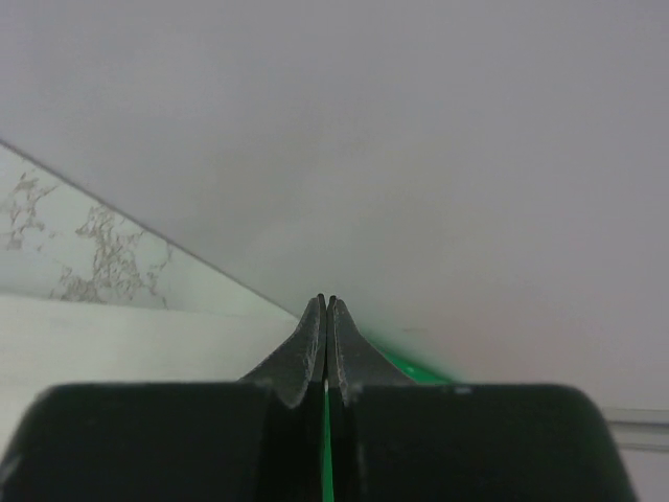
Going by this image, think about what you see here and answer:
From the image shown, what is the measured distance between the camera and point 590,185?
0.532ft

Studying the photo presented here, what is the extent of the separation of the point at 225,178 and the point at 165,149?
31 mm

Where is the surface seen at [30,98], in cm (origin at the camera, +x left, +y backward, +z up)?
(13.8, -18.4, 7.0)

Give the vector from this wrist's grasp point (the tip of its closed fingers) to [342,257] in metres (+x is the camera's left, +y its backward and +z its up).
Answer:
(-0.008, -0.098, 0.017)

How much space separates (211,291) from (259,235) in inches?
2.73

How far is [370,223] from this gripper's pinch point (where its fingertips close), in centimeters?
7.6

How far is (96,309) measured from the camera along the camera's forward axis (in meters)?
0.230

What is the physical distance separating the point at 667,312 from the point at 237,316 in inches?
10.48

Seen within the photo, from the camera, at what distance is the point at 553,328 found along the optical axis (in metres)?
0.269

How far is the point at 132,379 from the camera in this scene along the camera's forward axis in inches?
9.48

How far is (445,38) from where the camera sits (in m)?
0.126

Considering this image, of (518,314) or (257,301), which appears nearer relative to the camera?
(518,314)

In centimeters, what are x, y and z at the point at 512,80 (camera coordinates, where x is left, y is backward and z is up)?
(-5.9, -13.3, 5.6)

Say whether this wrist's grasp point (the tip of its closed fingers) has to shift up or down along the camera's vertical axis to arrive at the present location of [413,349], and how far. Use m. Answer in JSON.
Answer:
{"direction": "down", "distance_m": 0.063}

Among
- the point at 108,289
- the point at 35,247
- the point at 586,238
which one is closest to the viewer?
the point at 586,238

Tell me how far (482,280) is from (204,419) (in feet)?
0.744

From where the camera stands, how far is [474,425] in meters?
0.032

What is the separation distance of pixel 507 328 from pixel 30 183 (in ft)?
1.004

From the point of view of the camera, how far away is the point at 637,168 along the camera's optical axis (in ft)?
0.496

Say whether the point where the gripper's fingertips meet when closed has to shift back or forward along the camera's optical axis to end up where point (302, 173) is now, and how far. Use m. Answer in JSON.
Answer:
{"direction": "forward", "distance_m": 0.042}

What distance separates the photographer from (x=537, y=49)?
0.403 ft

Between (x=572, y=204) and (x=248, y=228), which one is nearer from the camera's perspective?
(x=572, y=204)

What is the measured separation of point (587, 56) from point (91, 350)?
26.3 cm

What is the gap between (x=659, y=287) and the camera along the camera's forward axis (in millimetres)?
209

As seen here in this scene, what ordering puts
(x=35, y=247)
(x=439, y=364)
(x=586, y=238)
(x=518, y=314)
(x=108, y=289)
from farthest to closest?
(x=439, y=364) > (x=518, y=314) > (x=108, y=289) > (x=35, y=247) > (x=586, y=238)

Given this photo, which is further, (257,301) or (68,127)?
(257,301)

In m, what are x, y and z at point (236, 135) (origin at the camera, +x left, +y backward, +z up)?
(0.042, -0.179, 0.051)
